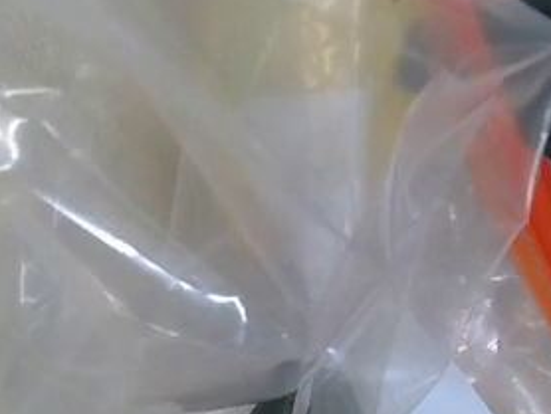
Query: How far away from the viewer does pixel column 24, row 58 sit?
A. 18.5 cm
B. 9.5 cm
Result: A.
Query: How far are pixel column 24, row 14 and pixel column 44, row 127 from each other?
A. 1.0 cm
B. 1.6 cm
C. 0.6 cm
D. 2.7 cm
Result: D.
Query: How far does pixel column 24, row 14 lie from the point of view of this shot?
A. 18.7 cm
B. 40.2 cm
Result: A.
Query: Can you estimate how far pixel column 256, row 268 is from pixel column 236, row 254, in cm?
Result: 0.6 cm.
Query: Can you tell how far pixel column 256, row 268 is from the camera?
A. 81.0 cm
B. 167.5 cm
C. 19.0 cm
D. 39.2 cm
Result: C.
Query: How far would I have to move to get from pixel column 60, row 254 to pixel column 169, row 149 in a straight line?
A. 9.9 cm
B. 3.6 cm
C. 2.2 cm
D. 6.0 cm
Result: B.
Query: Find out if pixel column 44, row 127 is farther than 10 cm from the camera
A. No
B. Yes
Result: B.
